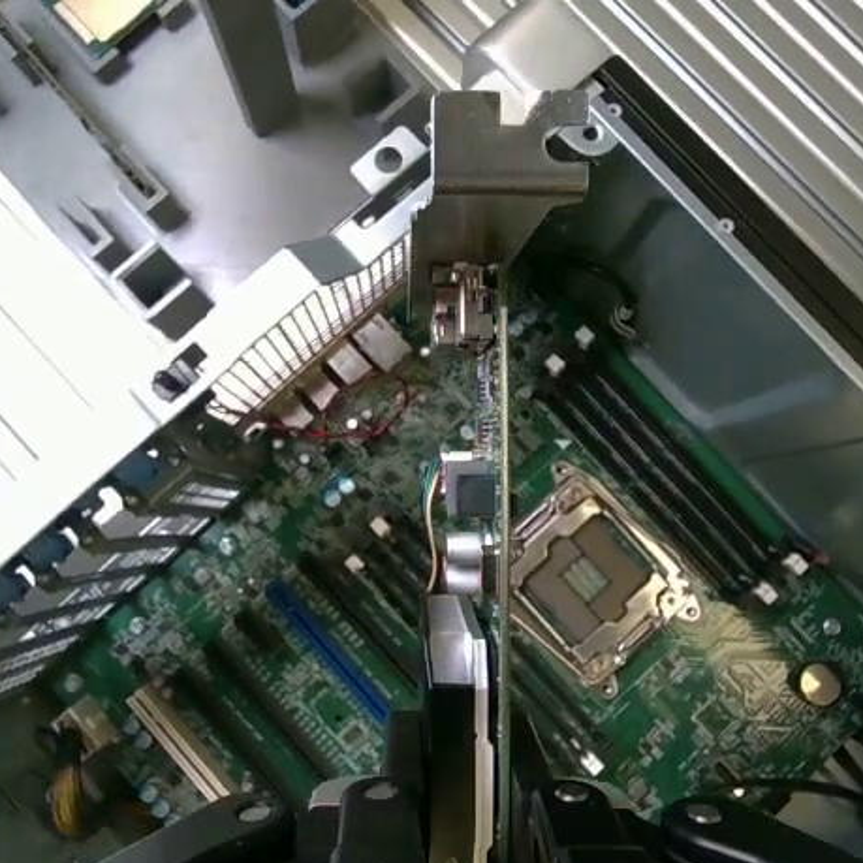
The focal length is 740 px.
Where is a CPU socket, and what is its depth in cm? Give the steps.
Pixel: (596, 581)
Endpoints: (525, 519), (646, 640)
Size in pixels = √((646 - 525)² + (640 - 519)²) = 171 px
Actual size ≈ 8.3 cm
Distance = focal length × actual size / size in pixels = 740 × 8.3 / 171 = 35.9 cm
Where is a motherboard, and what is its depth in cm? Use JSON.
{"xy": [692, 653], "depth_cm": 35.9}
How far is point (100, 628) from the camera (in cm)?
36.6
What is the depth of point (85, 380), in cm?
39.8
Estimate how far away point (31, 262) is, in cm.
40.5
